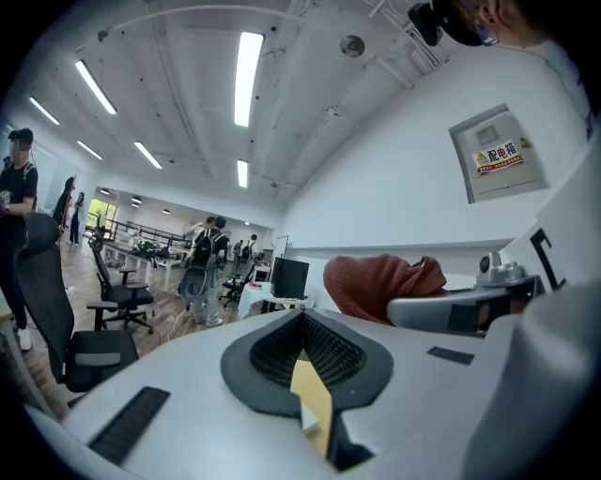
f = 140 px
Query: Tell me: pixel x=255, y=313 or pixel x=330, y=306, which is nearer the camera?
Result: pixel x=330, y=306
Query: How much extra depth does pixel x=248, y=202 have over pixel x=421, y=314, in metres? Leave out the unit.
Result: 4.50
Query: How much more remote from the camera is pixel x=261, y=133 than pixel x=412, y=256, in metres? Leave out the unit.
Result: 1.41
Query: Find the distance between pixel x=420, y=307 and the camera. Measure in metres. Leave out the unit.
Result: 0.08
